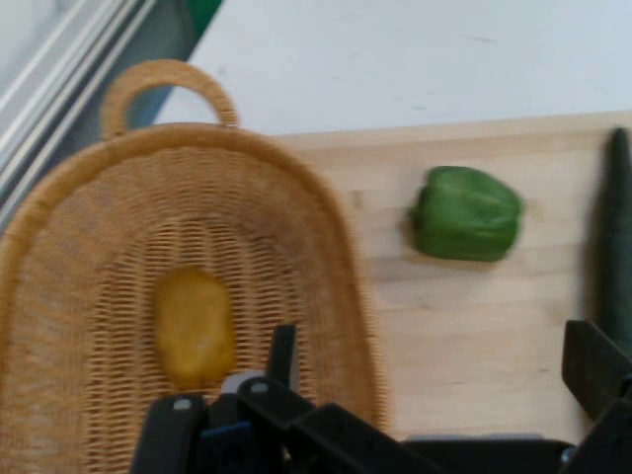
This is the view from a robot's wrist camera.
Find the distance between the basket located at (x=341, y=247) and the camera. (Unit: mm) 446 mm
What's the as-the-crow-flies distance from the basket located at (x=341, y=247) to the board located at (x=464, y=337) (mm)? 126 mm
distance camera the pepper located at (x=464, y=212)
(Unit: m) 0.46 m
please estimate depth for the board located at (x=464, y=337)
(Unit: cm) 48 cm
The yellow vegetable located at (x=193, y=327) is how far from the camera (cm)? 42 cm
